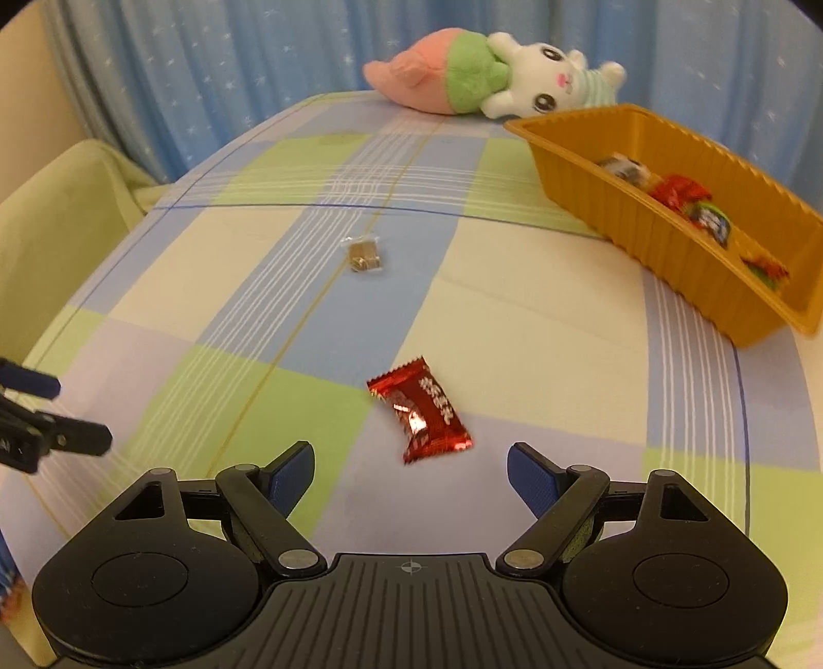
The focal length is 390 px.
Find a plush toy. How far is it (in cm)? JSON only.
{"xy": [493, 78], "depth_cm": 38.2}
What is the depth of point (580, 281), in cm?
24.4
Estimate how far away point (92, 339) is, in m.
0.277
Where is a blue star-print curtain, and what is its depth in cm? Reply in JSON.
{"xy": [207, 78], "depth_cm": 71.9}
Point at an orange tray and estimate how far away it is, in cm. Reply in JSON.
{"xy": [664, 241], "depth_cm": 20.4}
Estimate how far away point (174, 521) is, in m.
0.061
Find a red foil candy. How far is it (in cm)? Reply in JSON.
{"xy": [421, 410], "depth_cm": 18.5}
